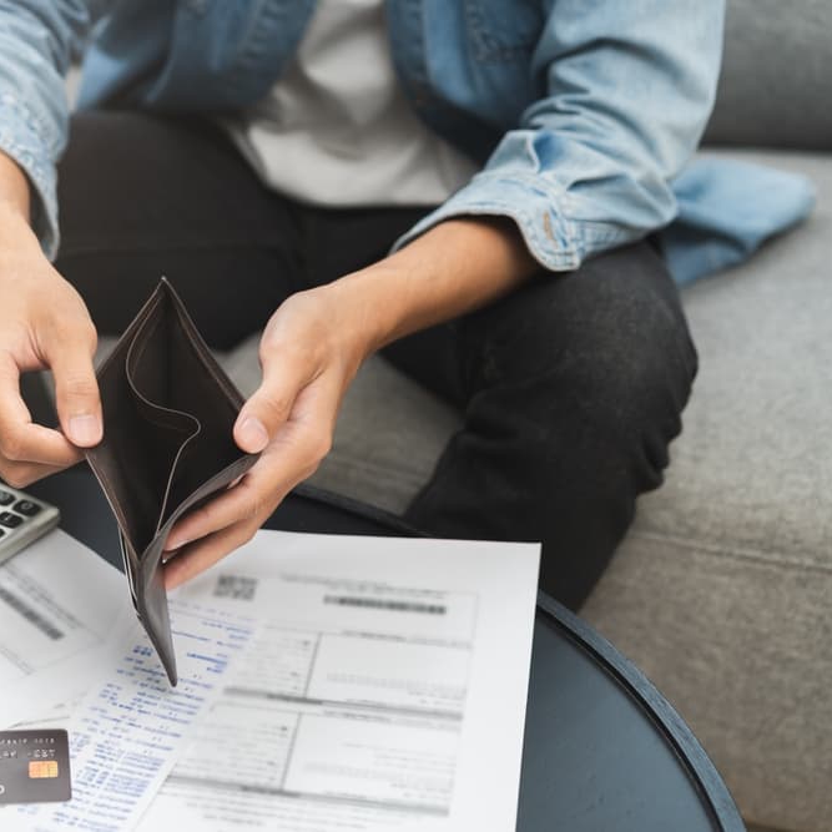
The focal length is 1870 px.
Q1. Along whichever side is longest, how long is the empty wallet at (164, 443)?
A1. 7.2 inches.

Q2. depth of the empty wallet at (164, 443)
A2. 33.8 inches.

